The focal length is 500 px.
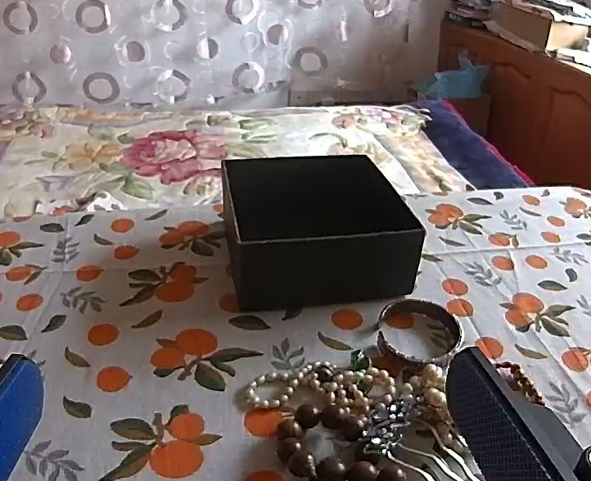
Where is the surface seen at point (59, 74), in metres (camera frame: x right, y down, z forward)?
(-1.016, -0.715, 1.927)

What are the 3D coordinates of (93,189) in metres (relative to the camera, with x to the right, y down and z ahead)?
(-0.439, -0.109, 1.033)

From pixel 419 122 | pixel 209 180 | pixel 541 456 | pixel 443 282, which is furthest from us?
pixel 419 122

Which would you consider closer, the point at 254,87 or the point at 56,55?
the point at 56,55

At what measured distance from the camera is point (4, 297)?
1.078 ft

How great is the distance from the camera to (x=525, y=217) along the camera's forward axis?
47.0cm

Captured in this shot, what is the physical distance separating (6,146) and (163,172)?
1.446 feet

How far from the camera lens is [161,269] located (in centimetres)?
37.5

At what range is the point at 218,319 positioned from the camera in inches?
13.08

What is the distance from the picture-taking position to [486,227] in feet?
1.477

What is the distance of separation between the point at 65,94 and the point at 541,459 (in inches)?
89.68

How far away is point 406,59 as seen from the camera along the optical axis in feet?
7.387

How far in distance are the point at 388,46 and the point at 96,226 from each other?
2.081 meters

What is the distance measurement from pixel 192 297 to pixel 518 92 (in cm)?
183.9

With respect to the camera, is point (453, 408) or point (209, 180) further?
point (209, 180)

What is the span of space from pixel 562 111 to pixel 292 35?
3.915ft

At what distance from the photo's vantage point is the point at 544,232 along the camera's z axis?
0.448 metres

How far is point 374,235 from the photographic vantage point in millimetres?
322

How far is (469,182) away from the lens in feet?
3.922

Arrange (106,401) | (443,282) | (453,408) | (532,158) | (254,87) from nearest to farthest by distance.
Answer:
(453,408), (106,401), (443,282), (532,158), (254,87)

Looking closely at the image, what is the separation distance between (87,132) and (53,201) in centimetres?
39.5

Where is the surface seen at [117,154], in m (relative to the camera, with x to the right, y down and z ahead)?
(-0.448, -0.216, 1.204)

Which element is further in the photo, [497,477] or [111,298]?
[111,298]
